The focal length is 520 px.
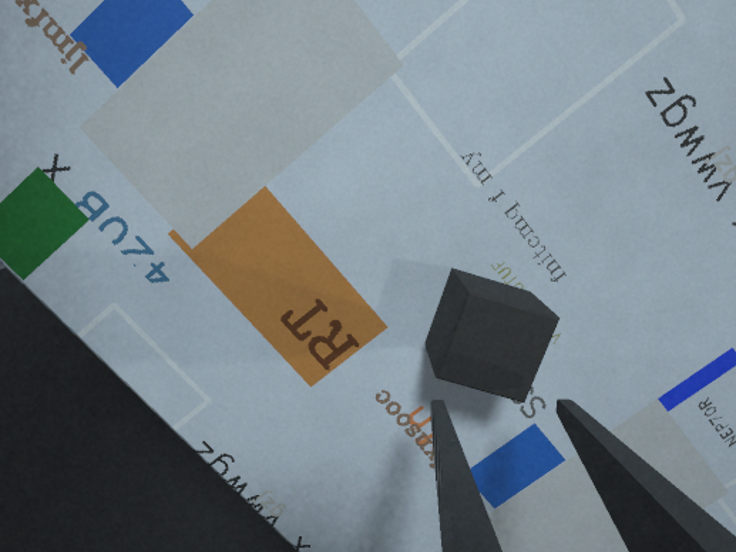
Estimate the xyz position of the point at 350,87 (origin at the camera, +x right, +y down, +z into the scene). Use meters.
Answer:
(-0.005, -0.057, 0.156)

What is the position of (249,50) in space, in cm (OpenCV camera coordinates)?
(-3.5, -6.7, 15.2)

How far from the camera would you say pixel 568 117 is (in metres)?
0.16

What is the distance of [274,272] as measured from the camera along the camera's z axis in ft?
0.56

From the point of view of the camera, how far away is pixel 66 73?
153mm

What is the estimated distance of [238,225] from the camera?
0.17 m

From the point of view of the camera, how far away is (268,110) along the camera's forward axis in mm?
157

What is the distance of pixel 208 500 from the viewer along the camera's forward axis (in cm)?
46.0

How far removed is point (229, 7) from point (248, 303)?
90mm

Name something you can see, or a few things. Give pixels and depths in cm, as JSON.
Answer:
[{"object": "cube", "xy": [489, 336], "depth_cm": 14.7}]

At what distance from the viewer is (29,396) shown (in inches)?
14.78

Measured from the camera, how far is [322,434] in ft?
0.61
